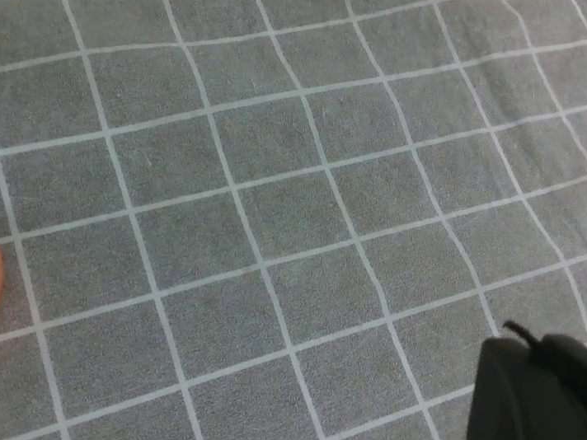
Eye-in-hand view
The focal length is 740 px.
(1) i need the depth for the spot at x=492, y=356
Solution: 111 mm
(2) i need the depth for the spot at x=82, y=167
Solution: 322 mm
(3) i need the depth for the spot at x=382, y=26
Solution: 410 mm
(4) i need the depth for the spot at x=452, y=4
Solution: 434 mm
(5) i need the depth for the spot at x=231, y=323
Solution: 315 mm
